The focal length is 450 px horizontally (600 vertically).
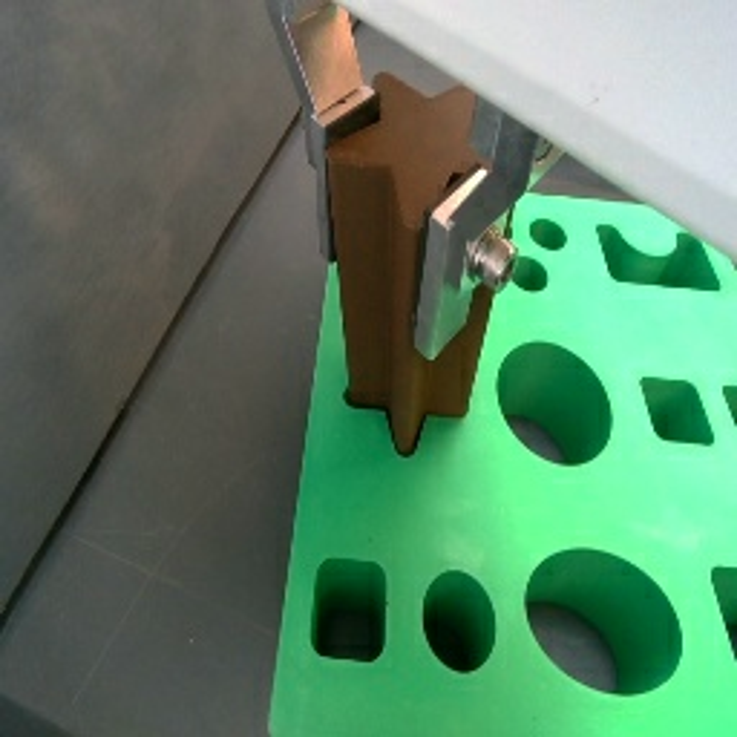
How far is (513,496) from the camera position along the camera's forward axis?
0.18m

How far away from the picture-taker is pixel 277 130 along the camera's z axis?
37.2 centimetres

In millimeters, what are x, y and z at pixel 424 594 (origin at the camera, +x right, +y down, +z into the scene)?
(24, 62, 166)

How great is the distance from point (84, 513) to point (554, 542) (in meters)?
0.22

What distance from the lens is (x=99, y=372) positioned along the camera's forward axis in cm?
24.3

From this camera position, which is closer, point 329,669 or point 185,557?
point 329,669

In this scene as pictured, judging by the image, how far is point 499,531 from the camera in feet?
0.58

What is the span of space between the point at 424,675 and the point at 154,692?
0.12 meters

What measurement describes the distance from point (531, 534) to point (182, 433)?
0.18m

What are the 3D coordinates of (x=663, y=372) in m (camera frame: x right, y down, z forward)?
(0.147, 0.000, 0.216)

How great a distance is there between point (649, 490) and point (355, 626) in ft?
0.43

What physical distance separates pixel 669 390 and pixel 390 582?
157 millimetres

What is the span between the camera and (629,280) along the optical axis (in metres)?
0.27

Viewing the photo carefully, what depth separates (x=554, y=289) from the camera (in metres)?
0.24

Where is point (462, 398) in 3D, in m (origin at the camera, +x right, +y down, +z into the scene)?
(0.042, 0.008, 0.186)

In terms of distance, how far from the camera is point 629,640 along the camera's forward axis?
18.8 cm

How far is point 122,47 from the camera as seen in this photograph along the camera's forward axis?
11.07 inches

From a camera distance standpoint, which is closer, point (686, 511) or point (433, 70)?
point (686, 511)

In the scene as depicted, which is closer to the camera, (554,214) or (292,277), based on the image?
(554,214)

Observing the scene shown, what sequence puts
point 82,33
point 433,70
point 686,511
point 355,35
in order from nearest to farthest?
point 686,511, point 82,33, point 433,70, point 355,35

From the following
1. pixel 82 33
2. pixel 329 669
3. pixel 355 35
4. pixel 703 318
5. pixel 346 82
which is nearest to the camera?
pixel 346 82

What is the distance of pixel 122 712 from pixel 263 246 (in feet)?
0.73

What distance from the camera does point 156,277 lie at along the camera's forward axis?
0.28 metres
